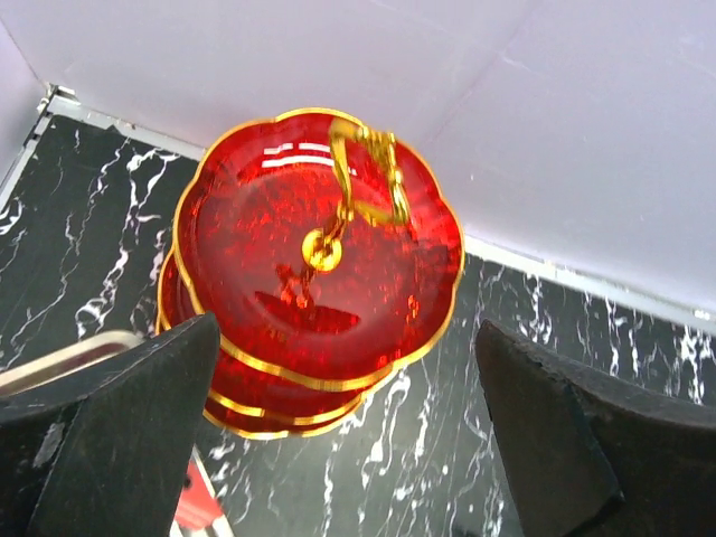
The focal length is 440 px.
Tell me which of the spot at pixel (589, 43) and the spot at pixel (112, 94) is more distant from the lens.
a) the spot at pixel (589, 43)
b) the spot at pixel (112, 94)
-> b
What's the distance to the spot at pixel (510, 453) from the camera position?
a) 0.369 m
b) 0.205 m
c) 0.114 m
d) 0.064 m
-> c
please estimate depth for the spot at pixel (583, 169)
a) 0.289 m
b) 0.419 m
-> b
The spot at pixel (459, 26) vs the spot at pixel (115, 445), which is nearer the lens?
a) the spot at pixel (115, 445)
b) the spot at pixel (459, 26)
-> a
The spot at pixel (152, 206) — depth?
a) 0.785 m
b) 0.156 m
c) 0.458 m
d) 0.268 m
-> c
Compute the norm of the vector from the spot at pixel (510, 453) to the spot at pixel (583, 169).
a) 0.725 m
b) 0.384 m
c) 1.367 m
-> b
